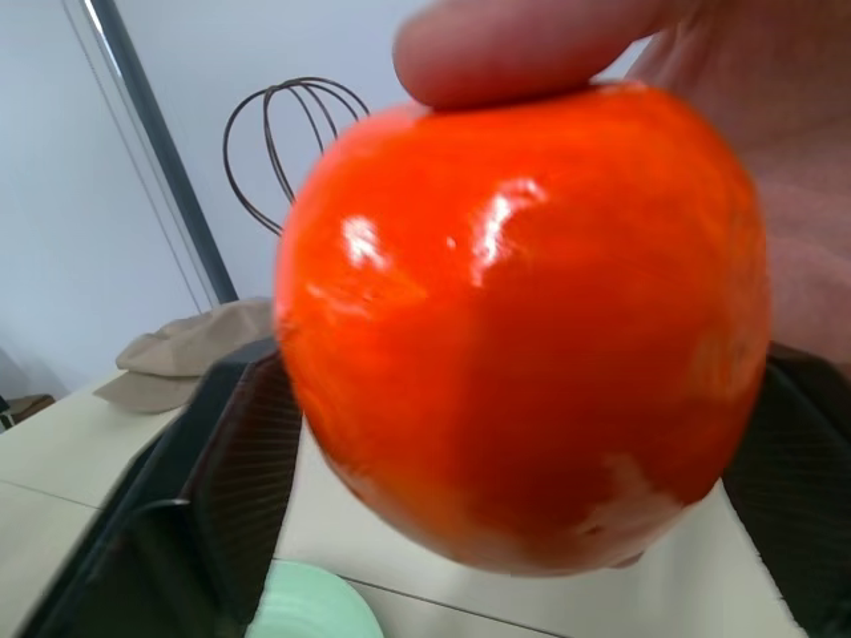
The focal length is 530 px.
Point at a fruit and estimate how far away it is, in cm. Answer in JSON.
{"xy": [525, 319], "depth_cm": 5.3}
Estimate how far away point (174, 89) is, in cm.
80.6
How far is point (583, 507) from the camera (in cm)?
6.0
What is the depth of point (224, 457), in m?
0.060
